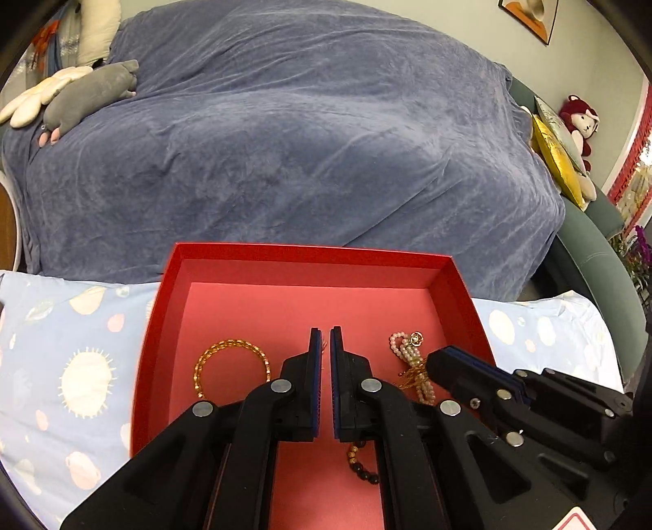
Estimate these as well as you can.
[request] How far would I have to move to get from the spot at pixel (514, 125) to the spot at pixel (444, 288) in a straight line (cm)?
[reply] Around 124.8 cm.
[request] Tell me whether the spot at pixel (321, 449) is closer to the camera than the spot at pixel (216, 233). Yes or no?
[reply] yes
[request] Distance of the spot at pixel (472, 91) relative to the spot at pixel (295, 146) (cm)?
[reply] I'd say 94.1 cm.
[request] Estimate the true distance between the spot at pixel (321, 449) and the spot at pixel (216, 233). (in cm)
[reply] Roughly 58.1 cm.
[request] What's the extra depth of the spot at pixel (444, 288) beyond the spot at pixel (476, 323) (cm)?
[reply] Close to 4.5 cm.
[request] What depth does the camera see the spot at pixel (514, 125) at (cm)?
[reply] It's 82.2 cm away.
